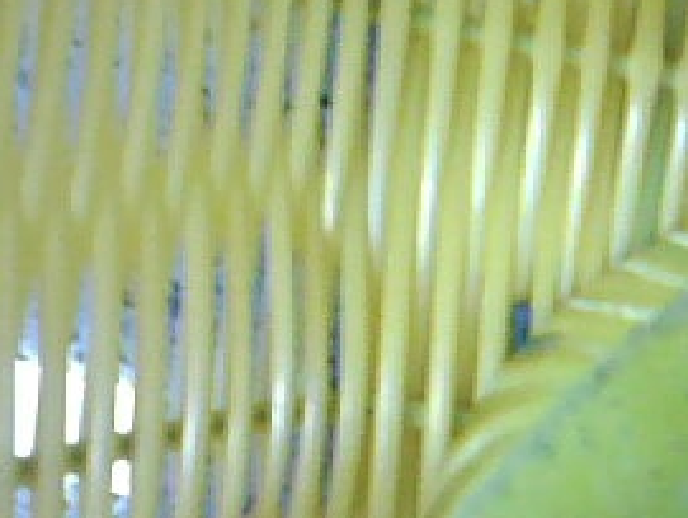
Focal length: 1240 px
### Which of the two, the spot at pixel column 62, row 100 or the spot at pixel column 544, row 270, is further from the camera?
The spot at pixel column 544, row 270

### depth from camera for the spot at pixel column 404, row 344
Approximately 0.142 metres

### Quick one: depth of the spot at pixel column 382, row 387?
Approximately 0.142 metres

